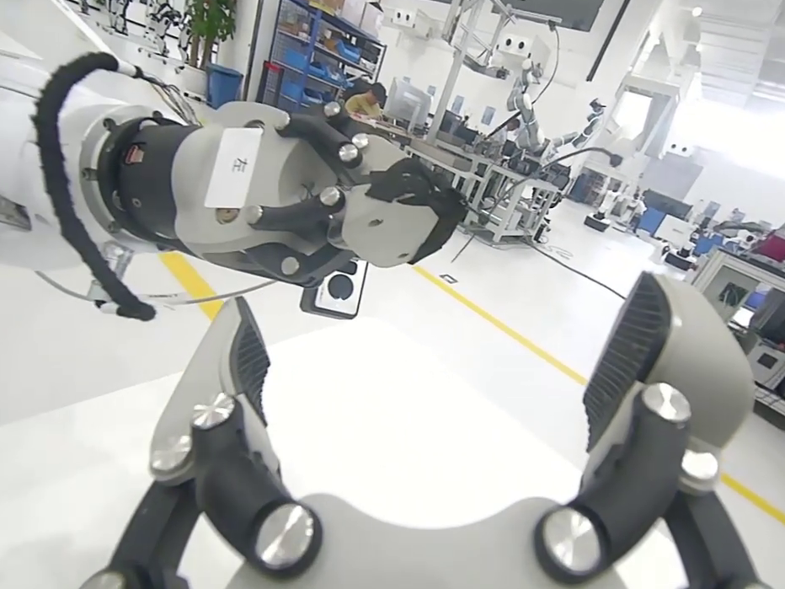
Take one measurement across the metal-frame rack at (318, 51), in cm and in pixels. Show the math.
Physical size ~ 134.4 cm
Edges: (271, 46), (375, 80)
Size in pixels = sqrt((375 - 271)**2 + (80 - 46)**2) = 109 px
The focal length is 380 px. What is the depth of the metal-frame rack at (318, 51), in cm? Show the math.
Depth = focal length * physical size / size in pixels = 380 * 134.4 / 109 = 468.6 cm
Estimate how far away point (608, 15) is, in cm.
579.2
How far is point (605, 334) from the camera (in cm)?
301.9
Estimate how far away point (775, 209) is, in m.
5.482
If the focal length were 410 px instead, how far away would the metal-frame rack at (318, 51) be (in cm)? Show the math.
Depth = focal length * physical size / size in pixels = 410 * 134.4 / 109 = 505.5 cm
